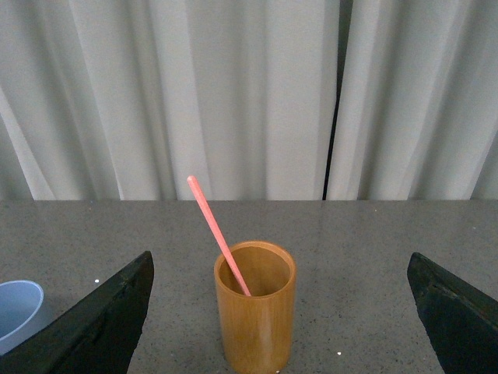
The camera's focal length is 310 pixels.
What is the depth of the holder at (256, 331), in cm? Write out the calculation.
Real size ≈ 7.5 cm
Opposite edges: (218, 307), (293, 307)
Size in the image = 293 − 218 = 75 px
Distance = focal length × real size ÷ size in the image = 310 × 7.5 ÷ 75 = 31.0 cm
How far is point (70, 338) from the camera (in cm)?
6.4
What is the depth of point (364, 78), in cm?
52.8
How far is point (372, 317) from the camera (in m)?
0.407
